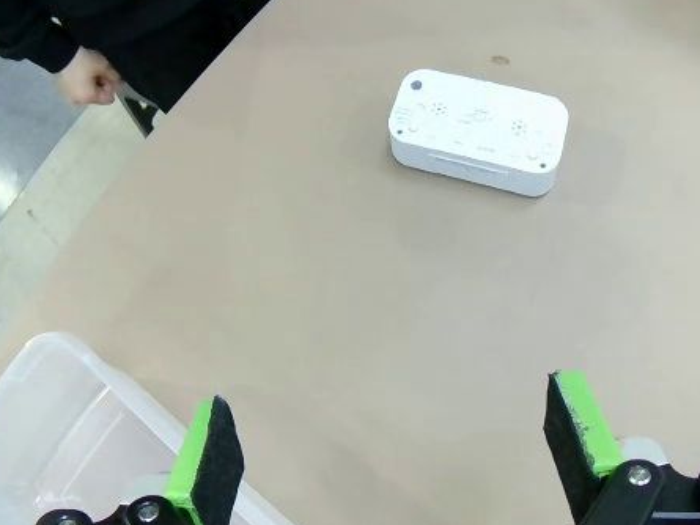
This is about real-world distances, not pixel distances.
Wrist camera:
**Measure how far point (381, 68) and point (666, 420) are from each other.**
0.389 m

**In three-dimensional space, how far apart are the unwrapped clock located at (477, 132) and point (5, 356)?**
0.486 m

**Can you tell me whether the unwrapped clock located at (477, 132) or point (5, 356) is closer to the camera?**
the unwrapped clock located at (477, 132)

